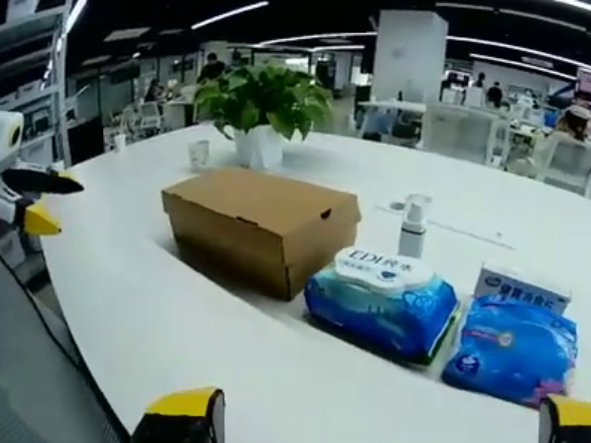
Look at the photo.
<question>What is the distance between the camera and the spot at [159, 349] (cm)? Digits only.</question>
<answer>31.5</answer>
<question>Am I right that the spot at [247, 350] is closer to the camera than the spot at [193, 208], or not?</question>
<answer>Yes.</answer>
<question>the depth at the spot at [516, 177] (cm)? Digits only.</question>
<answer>86.8</answer>
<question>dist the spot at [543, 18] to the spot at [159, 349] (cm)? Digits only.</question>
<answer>592.9</answer>
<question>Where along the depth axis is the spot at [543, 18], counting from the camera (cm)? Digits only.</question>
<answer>312.1</answer>
